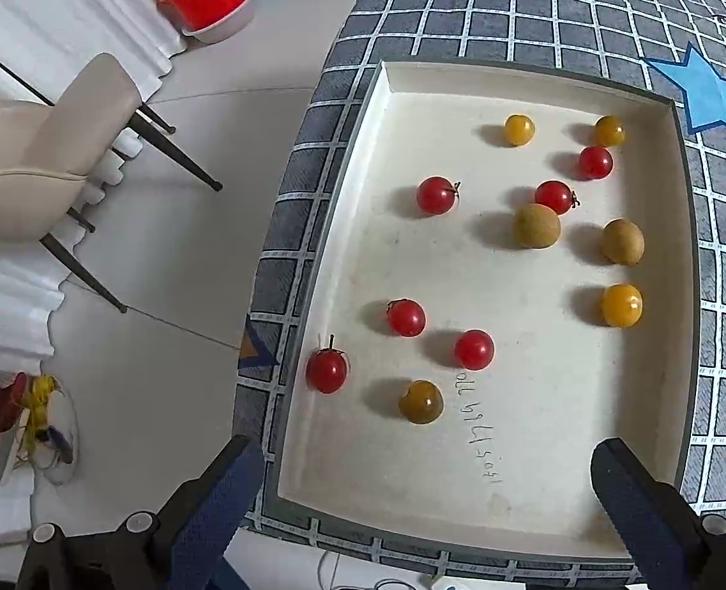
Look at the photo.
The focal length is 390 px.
which one is more distant pixel (x=668, y=566) or pixel (x=657, y=396)
Pixel (x=657, y=396)

which one is more distant pixel (x=514, y=289) or pixel (x=400, y=61)
Pixel (x=400, y=61)

Estimate depth: pixel (x=575, y=191). Round it.
8 inches

From the camera, how far is pixel (x=692, y=173)? Round it.
8 inches

distance from camera to pixel (x=713, y=247)? Round it.
7 inches

Length of the straight line joining pixel (x=514, y=289) and pixel (x=713, y=247)? Round it.
6 inches

Taking depth into account, what's the distance between pixel (x=668, y=566) and pixel (x=575, y=191)? Round it.
9 inches

